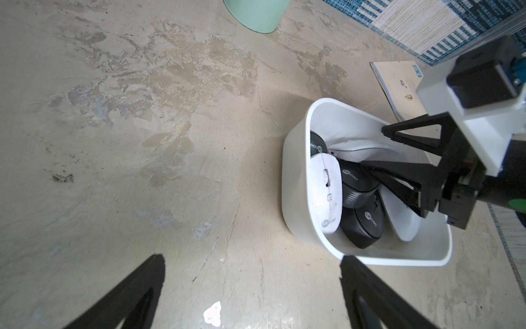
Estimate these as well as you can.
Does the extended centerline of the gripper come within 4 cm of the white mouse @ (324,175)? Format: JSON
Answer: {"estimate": false}
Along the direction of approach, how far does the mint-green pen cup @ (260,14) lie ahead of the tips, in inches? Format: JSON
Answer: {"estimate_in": 10.7}
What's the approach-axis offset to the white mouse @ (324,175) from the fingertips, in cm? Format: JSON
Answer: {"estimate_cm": 10.0}
